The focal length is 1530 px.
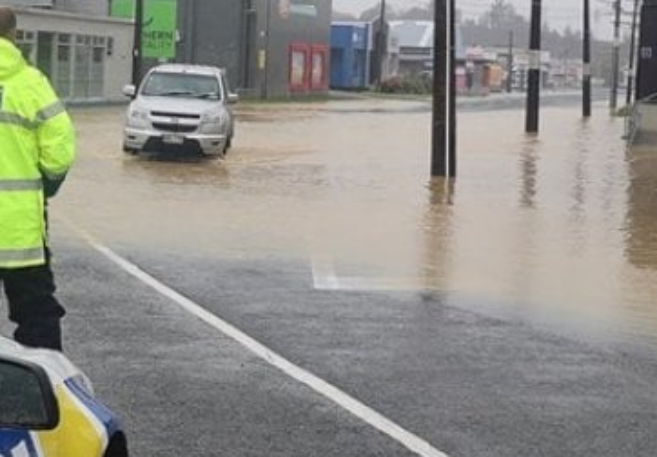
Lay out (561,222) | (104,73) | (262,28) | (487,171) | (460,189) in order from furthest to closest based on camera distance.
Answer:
(262,28), (104,73), (487,171), (460,189), (561,222)

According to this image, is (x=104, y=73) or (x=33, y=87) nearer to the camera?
(x=33, y=87)

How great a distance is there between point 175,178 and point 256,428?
662 inches

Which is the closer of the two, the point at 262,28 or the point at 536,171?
the point at 536,171

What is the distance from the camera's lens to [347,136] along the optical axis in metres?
40.5

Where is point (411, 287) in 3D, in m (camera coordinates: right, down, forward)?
(0.69, 0.49, 12.74)

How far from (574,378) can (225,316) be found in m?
2.91

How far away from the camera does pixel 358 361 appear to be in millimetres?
9380

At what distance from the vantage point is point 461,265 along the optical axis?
46.9ft

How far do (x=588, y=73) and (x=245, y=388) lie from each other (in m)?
58.5

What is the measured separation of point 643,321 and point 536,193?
12042 mm

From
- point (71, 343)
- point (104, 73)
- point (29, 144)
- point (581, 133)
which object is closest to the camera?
point (29, 144)

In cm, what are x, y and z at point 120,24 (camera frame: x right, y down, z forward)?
(-861, -846, 6343)

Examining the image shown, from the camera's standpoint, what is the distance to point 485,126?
174 feet

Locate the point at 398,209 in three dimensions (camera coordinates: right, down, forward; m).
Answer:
(0.91, -0.25, 19.92)

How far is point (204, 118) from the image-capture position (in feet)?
90.1

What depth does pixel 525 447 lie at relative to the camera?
723 cm

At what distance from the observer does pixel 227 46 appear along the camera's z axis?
73379 mm

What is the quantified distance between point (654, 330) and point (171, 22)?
64.1 meters

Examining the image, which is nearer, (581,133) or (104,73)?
(581,133)

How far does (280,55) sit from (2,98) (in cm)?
7079

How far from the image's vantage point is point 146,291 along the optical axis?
12062 millimetres

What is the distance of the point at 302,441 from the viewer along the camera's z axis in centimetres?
721
